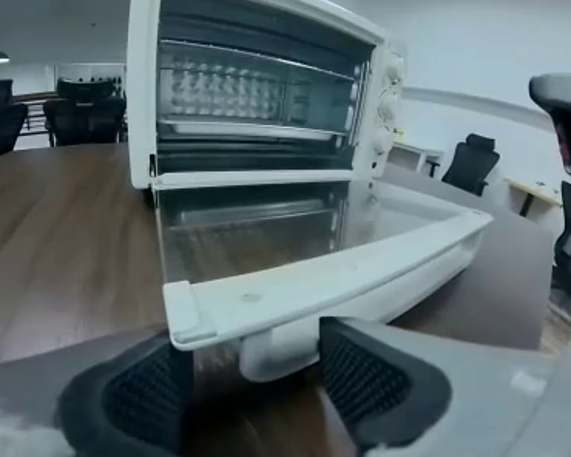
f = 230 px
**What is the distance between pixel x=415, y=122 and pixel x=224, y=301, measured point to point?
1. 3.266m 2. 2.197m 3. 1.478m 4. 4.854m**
1.

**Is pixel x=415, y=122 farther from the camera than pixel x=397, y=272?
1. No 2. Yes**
2.

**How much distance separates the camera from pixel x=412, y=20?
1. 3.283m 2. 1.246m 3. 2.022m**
3.

